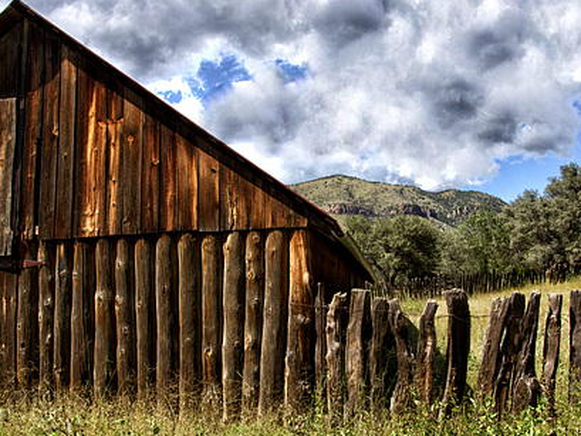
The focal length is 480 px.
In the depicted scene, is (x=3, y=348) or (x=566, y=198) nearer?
(x=3, y=348)

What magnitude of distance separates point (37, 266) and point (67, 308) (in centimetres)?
71

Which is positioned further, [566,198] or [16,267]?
[566,198]

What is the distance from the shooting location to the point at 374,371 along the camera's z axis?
16.5 ft

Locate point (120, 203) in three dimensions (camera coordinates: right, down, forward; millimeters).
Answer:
(-2179, -181, 6168)

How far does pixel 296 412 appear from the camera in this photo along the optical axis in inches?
212

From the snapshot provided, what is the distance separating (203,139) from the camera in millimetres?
5949

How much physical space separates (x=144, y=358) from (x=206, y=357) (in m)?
0.83

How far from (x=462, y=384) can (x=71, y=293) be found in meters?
4.89

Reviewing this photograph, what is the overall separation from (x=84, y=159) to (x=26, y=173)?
0.90m

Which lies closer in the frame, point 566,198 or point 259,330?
point 259,330

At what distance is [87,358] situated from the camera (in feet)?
20.3

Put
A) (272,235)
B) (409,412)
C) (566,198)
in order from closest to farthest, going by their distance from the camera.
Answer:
(409,412) < (272,235) < (566,198)

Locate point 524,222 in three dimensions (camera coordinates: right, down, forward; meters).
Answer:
(21.34, 0.40, 44.44)

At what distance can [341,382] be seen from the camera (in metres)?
5.27

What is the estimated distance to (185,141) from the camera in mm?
6008

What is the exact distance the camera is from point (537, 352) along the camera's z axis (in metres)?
8.56

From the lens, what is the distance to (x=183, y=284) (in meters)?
5.92

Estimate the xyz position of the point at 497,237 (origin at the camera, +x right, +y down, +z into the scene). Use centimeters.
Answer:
(2167, 209, 5097)

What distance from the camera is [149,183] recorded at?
6.09m

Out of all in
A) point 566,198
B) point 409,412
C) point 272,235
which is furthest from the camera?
point 566,198

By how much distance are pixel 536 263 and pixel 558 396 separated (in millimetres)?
41175

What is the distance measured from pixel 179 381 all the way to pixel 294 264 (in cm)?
198
